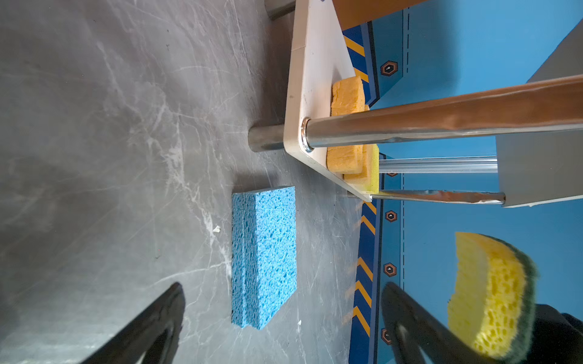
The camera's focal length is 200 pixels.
Relative to my fingertips, how far to the side is the light blue sponge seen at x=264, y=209?
=> Roughly 0.7 in to the left for the light blue sponge.
